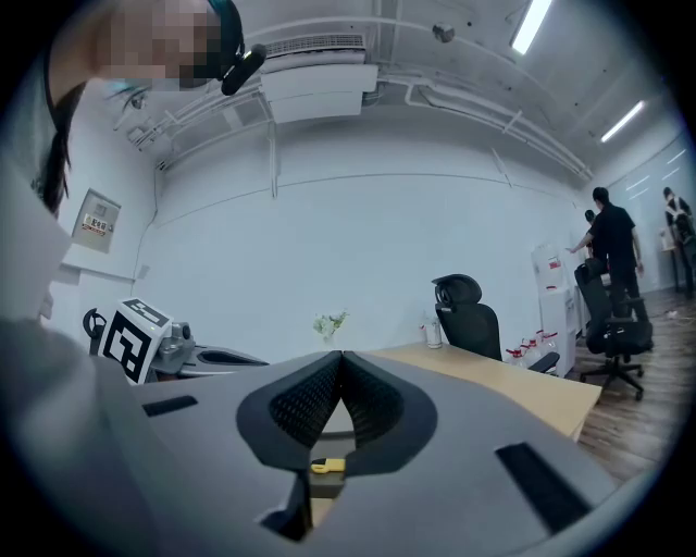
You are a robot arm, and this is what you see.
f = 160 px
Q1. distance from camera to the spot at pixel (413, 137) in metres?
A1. 1.42 m

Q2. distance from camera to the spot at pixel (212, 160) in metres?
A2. 1.39 m

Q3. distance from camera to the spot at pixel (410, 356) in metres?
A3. 0.80 m

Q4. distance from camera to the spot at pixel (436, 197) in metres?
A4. 1.26 m

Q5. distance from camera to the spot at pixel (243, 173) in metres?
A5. 1.33 m

